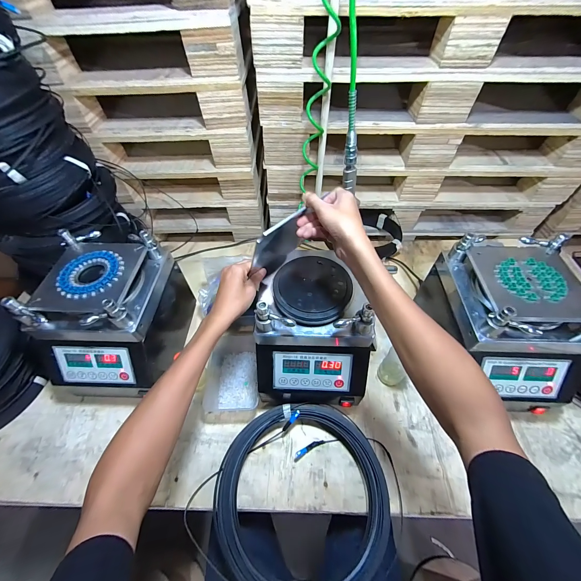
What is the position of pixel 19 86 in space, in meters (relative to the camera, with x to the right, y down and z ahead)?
(-0.582, -0.439, 0.571)

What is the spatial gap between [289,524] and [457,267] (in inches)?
27.63

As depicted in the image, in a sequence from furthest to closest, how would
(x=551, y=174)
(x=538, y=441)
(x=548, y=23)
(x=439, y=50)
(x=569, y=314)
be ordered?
(x=551, y=174) > (x=548, y=23) > (x=439, y=50) > (x=538, y=441) > (x=569, y=314)

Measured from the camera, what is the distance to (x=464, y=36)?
1.979ft

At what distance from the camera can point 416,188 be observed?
0.89m

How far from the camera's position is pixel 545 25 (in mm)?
718

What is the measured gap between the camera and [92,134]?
0.79 metres

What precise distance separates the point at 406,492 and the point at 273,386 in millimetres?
338

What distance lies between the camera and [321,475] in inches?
21.49

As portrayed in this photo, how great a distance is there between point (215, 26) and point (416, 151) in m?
0.61

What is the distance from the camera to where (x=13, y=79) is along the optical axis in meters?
0.54

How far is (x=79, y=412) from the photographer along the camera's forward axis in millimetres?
621

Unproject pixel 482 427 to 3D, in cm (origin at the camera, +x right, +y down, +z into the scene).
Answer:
(19.7, 14.1, 27.2)

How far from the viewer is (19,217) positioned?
0.64 m

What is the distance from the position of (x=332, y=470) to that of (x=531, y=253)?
59.8 cm

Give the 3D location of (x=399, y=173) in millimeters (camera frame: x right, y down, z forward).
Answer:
(352, -380, 861)

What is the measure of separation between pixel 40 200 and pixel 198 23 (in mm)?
554

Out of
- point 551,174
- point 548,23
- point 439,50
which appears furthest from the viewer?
point 551,174

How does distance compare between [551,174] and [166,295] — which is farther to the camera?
[551,174]

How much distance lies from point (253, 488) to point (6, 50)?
0.96 m

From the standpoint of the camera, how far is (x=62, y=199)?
2.205ft

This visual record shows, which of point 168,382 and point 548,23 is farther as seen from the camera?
point 548,23
